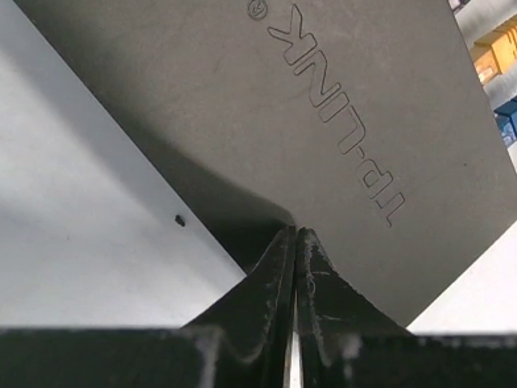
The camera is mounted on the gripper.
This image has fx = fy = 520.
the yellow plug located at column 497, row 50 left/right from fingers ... 7.2 cm right
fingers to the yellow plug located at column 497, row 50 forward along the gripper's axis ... 6.8 cm
